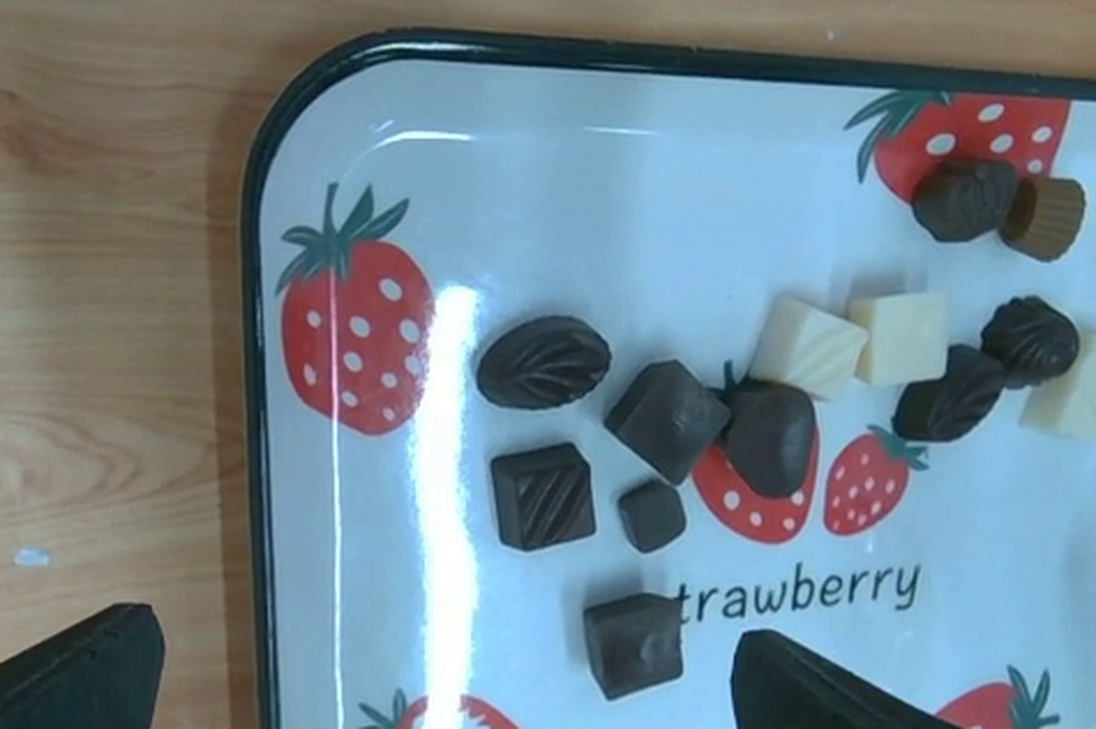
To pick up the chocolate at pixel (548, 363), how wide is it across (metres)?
The chocolate at pixel (548, 363) measures 0.024 m across.
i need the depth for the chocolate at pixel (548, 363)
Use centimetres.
From the viewpoint of this photo, the chocolate at pixel (548, 363) is 26.7 cm away.
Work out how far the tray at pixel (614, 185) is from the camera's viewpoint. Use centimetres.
Seen from the camera, the tray at pixel (614, 185) lies at a depth of 27.1 cm.
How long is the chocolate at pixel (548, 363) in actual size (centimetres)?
Measured along its longest side, the chocolate at pixel (548, 363) is about 3.6 cm.
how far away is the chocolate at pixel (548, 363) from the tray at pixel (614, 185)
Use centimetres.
The estimated distance from the chocolate at pixel (548, 363) to the tray at pixel (614, 185) is 5.3 cm.
